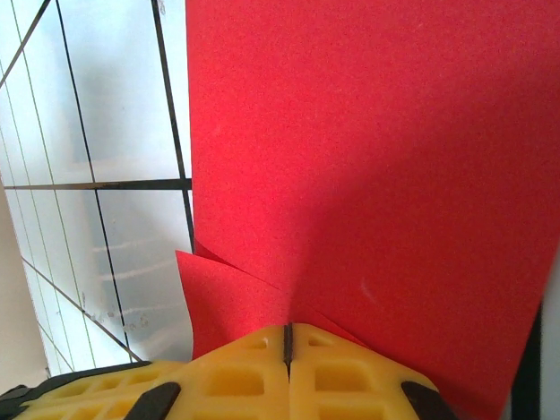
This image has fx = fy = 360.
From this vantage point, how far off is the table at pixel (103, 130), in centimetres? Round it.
Roughly 17 centimetres

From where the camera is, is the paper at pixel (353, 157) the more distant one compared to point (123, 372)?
No

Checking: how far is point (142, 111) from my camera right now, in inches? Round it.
Roughly 5 inches

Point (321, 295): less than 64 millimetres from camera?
No

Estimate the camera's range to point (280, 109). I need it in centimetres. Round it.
Roughly 8 centimetres

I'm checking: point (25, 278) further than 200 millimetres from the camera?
Yes

